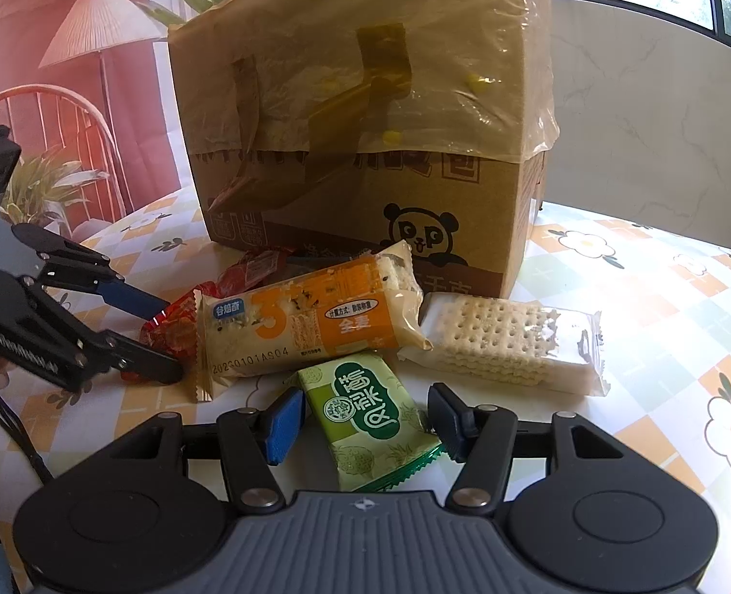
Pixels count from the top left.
d(the red packet located at (172,325), the green packet located at (372,417))	14.6cm
depth to the orange-and-white biscuit pack located at (310,315)	16.9cm
distance from camera to the surface at (301,249)	27.7cm
nearer to lens (the surface at (591,269) / the green packet located at (372,417))	The green packet located at (372,417)
the red packet located at (172,325)/the surface at (630,211) closer to camera	The red packet located at (172,325)
which farther the surface at (341,231) vs the surface at (286,476)	The surface at (341,231)
